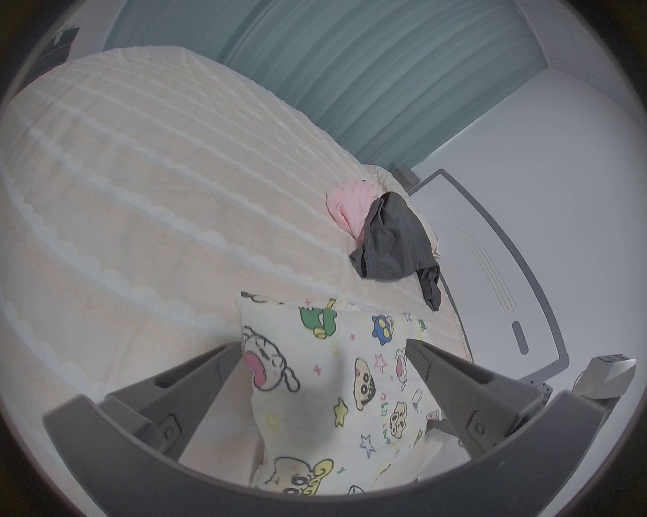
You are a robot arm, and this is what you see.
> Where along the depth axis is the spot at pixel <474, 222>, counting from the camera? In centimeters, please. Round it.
Approximately 82 cm.
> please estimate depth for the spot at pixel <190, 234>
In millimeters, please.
Approximately 144 mm.
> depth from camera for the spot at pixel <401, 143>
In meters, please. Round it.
Approximately 1.29 m.
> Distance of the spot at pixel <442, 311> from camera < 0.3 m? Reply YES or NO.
NO.
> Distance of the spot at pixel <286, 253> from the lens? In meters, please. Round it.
Approximately 0.22 m.
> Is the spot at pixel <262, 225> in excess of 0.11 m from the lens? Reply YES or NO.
YES.
